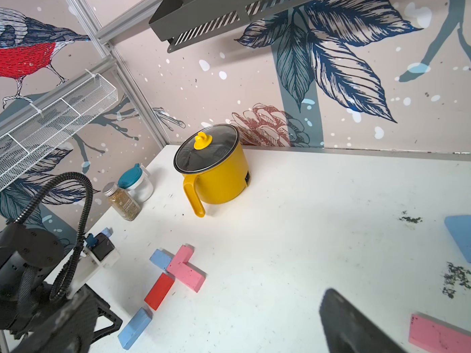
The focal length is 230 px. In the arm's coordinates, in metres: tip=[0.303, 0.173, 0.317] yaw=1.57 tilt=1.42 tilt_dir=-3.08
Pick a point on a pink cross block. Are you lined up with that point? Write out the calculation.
Pink cross block: at (179, 268)
Where the gripper would land, going straight down: below the image
Offset right in the image ≈ -0.187 m
Offset up in the image ≈ 0.223 m
Image right, in the arm's axes = (cos(yaw), sin(yaw)) = (cos(1.57), sin(1.57)) = (0.001, 1.000)
Image up, in the arm's axes = (-sin(yaw), cos(yaw)) = (-1.000, 0.001)
Move = offset right · image right + offset up · image up = -0.187 · (0.001, 1.000) + 0.223 · (-1.000, 0.001) = (-0.223, -0.187) m
Target = tip + move = (0.303, 0.173) + (-0.223, -0.187) = (0.080, -0.014) m
Length of the move = √((-0.223)² + (-0.187)²) = 0.291 m
Lined up (within 0.02 m)? 0.291 ≥ 0.02, so no
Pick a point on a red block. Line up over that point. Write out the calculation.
Red block: at (160, 288)
Where the gripper would land, going straight down: below the image
Offset right in the image ≈ -0.226 m
Offset up in the image ≈ 0.194 m
Image right, in the arm's axes = (cos(yaw), sin(yaw)) = (cos(1.57), sin(1.57)) = (0.001, 1.000)
Image up, in the arm's axes = (-sin(yaw), cos(yaw)) = (-1.000, 0.001)
Move = offset right · image right + offset up · image up = -0.226 · (0.001, 1.000) + 0.194 · (-1.000, 0.001) = (-0.194, -0.226) m
Target = tip + move = (0.303, 0.173) + (-0.194, -0.226) = (0.109, -0.053) m
Length of the move = √((-0.194)² + (-0.226)²) = 0.298 m
Already lined up (within 0.02 m)? 0.298 ≥ 0.02, so no
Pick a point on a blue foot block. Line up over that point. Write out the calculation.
Blue foot block: at (140, 320)
Where the gripper would land, going straight down: below the image
Offset right in the image ≈ -0.261 m
Offset up in the image ≈ 0.143 m
Image right, in the arm's axes = (cos(yaw), sin(yaw)) = (cos(1.57), sin(1.57)) = (0.001, 1.000)
Image up, in the arm's axes = (-sin(yaw), cos(yaw)) = (-1.000, 0.001)
Move = offset right · image right + offset up · image up = -0.261 · (0.001, 1.000) + 0.143 · (-1.000, 0.001) = (-0.143, -0.261) m
Target = tip + move = (0.303, 0.173) + (-0.143, -0.261) = (0.160, -0.088) m
Length of the move = √((-0.143)² + (-0.261)²) = 0.298 m
Already lined up (within 0.02 m)? 0.298 ≥ 0.02, so no
